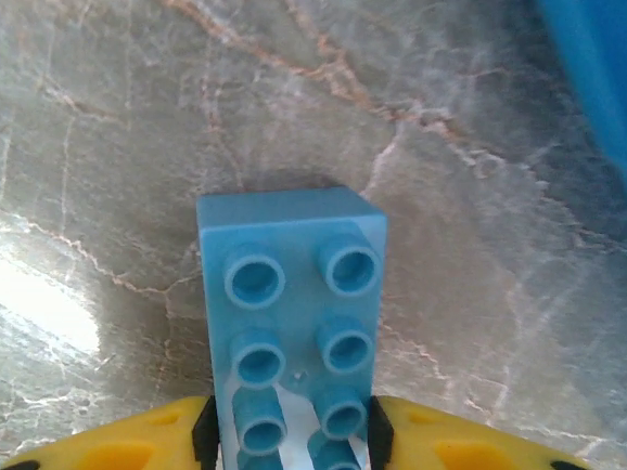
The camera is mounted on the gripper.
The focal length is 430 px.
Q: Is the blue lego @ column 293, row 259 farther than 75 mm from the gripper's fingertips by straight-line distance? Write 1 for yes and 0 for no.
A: 0
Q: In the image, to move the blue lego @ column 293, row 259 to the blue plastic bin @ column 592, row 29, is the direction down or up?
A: up
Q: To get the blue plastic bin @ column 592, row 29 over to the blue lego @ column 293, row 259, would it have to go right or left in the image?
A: left
